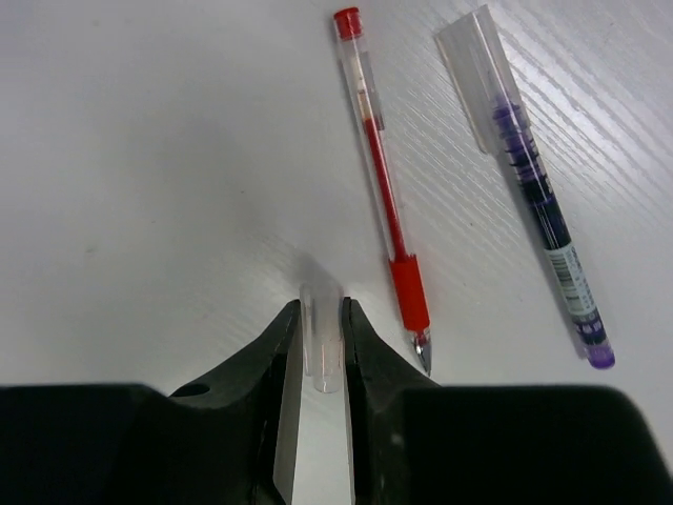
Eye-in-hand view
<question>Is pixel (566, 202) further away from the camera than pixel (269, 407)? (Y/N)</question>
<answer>Y</answer>
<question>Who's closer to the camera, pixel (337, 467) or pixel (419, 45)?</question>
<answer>pixel (419, 45)</answer>
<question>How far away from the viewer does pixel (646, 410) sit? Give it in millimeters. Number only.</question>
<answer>179</answer>
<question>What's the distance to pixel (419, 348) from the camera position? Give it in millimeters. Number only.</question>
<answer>167</answer>
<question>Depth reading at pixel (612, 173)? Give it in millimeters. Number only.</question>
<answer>143</answer>
